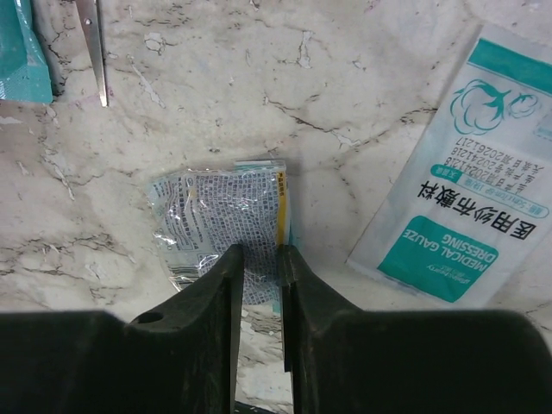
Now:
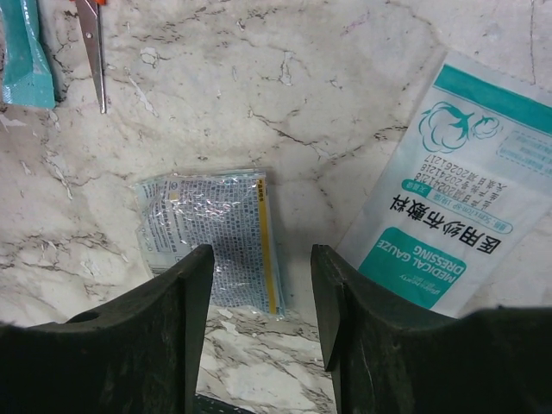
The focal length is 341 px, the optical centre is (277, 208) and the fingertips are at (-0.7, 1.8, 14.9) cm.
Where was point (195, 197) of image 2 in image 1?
[211, 194]
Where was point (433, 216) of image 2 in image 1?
[464, 203]
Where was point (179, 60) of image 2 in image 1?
[187, 45]
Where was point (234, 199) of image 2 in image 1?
[252, 195]
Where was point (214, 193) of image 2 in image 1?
[231, 189]
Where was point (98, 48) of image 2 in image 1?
[98, 36]
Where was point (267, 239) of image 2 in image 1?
[285, 234]
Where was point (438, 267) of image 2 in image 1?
[468, 256]
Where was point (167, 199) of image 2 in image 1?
[186, 197]
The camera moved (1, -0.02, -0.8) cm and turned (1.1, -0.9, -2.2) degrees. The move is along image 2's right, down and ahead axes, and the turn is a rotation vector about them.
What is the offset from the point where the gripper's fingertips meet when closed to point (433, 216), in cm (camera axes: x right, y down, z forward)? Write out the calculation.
Same point in image 1: (464, 203)
Lens distortion: small
With the camera's turn undone = (464, 203) rotated by (-1.1, 0.9, 2.2) degrees = (471, 217)
Parallax in x = 471 - 433 = 38 px
Pixels from centre = 471 - 277 = 194 px
Depth = (focal length · move right - pixels from centre · move ahead) / parallax = (341 · 1 - 194 · (-0.8)) / 38 = (341 - (-155.2)) / 38 = 496.2 / 38 = 13.1 cm
Right of the camera = (x - centre x) · depth / focal length = (433 - 277) · 13.1 / 341 = 6.0 cm
Down from the camera = (y - centre y) · depth / focal length = (216 - 208) · 13.1 / 341 = 0.3 cm
Offset = (right, down, depth) - fingertips = (6.0, 0.3, 13.1) - (-0.7, 1.8, 14.9) = (6.7, -1.5, -1.8) cm
If I closed now, would that point be between the fingertips? no
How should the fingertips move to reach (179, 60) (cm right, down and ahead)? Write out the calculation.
Same point in image 1: (187, 45)
Lens distortion: small
With the camera's turn undone = (187, 45) rotated by (-1.1, 0.9, 2.2) degrees = (200, 50)
Parallax in x = 200 - 179 = 21 px
Pixels from centre = 200 - 277 = -77 px
Depth = (focal length · move right - pixels from centre · move ahead) / parallax = (341 · 1 - (-77) · (-0.8)) / 21 = (341 - 61.6) / 21 = 279.4 / 21 = 13.3 cm
Right of the camera = (x - centre x) · depth / focal length = (179 - 277) · 13.3 / 341 = -3.8 cm
Down from the camera = (y - centre y) · depth / focal length = (60 - 208) · 13.3 / 341 = -5.8 cm
Offset = (right, down, depth) - fingertips = (-3.8, -5.8, 13.3) - (-0.7, 1.8, 14.9) = (-3.1, -7.6, -1.6) cm
If I closed now, would that point be between the fingertips? no
